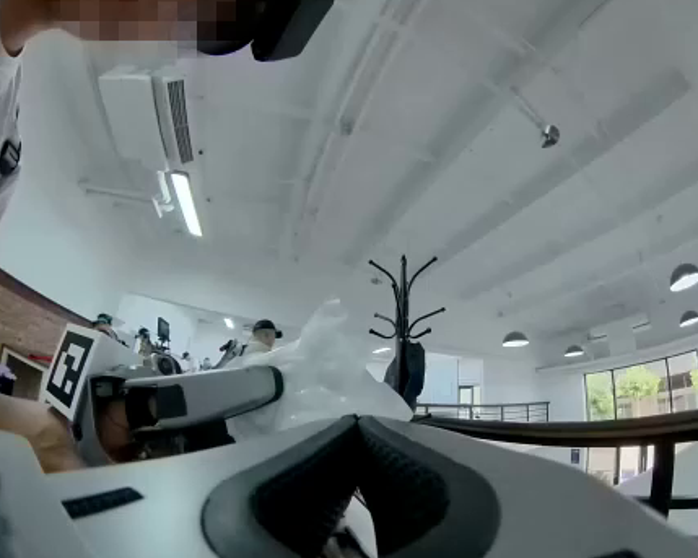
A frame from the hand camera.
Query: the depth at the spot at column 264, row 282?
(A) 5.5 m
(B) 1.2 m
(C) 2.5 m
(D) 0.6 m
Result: A
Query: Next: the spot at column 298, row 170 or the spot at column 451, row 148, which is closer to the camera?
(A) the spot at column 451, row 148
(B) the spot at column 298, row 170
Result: A
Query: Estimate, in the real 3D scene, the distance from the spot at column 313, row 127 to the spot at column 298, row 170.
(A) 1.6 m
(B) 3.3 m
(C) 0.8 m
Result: C
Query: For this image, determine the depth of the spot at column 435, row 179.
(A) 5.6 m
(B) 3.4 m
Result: B
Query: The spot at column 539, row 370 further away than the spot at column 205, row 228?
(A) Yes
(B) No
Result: A
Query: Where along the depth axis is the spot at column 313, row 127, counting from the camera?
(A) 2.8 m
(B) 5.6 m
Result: A
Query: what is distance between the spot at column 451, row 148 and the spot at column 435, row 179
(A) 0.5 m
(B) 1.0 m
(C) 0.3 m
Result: A
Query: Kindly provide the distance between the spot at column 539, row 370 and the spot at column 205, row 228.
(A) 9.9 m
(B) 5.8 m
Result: A
